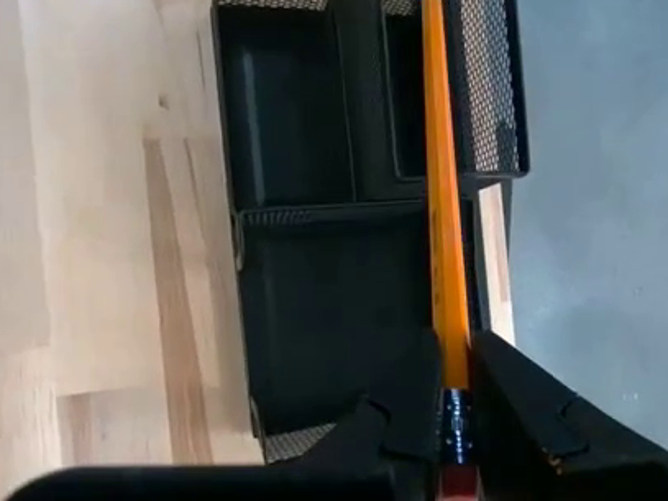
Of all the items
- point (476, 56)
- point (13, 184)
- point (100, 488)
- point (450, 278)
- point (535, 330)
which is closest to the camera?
point (100, 488)

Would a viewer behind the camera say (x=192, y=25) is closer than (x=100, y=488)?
No

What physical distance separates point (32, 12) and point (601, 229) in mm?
1257

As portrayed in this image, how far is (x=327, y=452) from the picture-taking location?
0.06 metres

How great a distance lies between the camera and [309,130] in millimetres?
269

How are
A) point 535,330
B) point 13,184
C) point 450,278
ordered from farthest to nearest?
point 535,330
point 13,184
point 450,278

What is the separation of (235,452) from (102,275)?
100 millimetres

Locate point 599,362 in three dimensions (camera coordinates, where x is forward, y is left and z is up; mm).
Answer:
(1216, -644, -271)

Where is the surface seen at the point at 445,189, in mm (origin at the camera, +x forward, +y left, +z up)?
(118, -25, 14)

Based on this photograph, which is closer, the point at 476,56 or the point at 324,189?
the point at 476,56

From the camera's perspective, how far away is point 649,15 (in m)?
1.29

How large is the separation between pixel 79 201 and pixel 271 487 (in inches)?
9.46

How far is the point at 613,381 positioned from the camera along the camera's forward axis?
1222 mm

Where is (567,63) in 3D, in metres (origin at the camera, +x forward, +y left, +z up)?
(1.233, -0.561, 0.451)

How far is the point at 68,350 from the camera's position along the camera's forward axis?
0.24 m

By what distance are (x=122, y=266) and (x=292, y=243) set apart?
0.249 ft

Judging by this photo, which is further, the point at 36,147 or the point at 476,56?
the point at 36,147

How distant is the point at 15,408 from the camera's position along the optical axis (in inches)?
9.39

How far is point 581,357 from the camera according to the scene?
1.21 meters

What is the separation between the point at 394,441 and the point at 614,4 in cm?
153.9

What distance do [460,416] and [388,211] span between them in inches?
6.99

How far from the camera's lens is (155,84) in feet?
0.85

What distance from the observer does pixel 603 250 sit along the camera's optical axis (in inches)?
48.49
